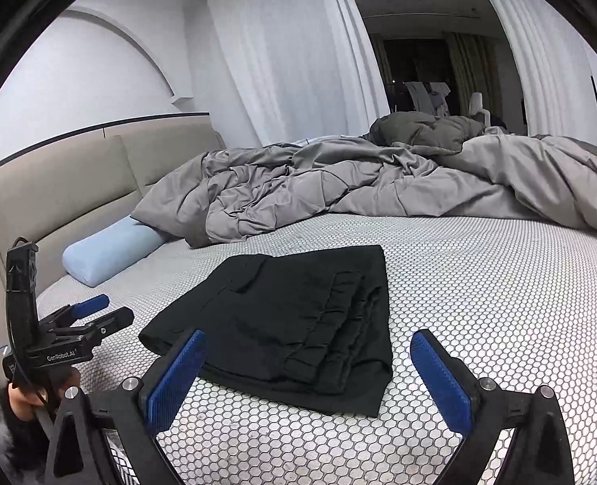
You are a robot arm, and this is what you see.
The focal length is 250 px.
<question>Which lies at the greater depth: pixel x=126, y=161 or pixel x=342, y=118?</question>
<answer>Probably pixel x=342, y=118.</answer>
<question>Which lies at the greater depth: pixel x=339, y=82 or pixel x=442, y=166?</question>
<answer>Probably pixel x=339, y=82.</answer>
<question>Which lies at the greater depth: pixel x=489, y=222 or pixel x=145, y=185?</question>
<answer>Probably pixel x=145, y=185.</answer>
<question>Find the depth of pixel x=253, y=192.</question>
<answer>It's about 0.91 metres away.</answer>
